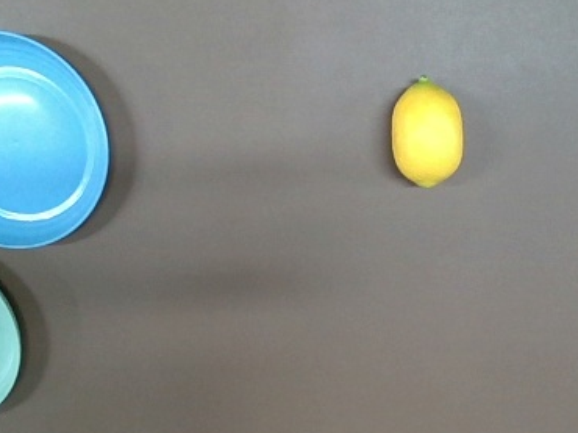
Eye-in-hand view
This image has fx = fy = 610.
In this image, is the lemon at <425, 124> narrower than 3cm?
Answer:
No.
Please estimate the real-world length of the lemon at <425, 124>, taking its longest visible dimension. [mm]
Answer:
Roughly 91mm at its longest.
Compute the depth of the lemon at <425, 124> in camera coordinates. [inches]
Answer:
Maybe 19.1in.
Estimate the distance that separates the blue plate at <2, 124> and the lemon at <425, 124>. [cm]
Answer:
Straight line: 39.1cm.
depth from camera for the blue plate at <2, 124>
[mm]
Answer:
Maybe 563mm.
